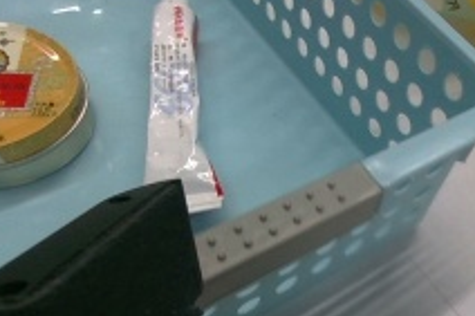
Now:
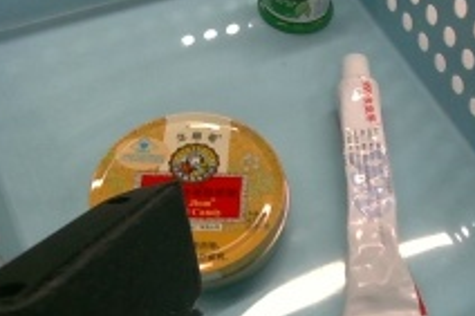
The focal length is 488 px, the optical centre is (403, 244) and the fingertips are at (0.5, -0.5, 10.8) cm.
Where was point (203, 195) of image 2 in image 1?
out of view
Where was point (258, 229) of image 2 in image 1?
[45, 116]
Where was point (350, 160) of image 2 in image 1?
[155, 69]
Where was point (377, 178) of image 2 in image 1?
[181, 83]
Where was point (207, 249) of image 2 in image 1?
out of view
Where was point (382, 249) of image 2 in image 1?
[181, 141]
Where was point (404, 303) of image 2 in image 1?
[199, 186]
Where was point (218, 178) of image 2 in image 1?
[6, 74]
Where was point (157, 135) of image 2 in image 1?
out of view
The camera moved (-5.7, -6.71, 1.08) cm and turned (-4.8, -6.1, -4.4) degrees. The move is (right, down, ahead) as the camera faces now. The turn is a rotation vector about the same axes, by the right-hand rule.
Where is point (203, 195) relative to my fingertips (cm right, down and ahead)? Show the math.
Same point in image 1: out of view, so can't triangulate
Depth ~ 18.1 cm
Right of the camera = (x - centre x) * depth / focal length = (203 - 403) * 18.1 / 488 = -7.4 cm
Down from the camera = (y - centre y) * depth / focal length = (195 - 244) * 18.1 / 488 = -1.8 cm
From the fingertips = (right, down, depth) - fingertips = (-7.4, -1.8, 18.1) - (0.5, -0.5, 10.8) = (-7.9, -1.3, 7.3) cm
Would closing now pinch that exact spot? no
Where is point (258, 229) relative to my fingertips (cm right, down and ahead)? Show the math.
Same point in image 1: (45, 116)
Lens distortion: small
Without the rotation = (45, 116) rotated by (4.8, 6.1, 4.4) degrees = (123, 57)
Disparity in y = 57 - 229 = -172 px
Pixels from centre = 57 - 244 = -187 px
Depth = (focal length * move down - pixels from centre * move ahead) / disparity = (488 * (-6.71) - (-187) * 1.08) / (-172) = (-3274.48 - (-201.96)) / (-172) = -3072.52 / (-172) = 17.9 cm
Right of the camera = (x - centre x) * depth / focal length = (258 - 403) * 17.9 / 488 = -5.3 cm
Down from the camera = (y - centre y) * depth / focal length = (229 - 244) * 17.9 / 488 = -0.6 cm
From the fingertips = (right, down, depth) - fingertips = (-5.3, -0.6, 17.9) - (0.5, -0.5, 10.8) = (-5.8, -0.1, 7.1) cm
Would closing now pinch that exact spot? no
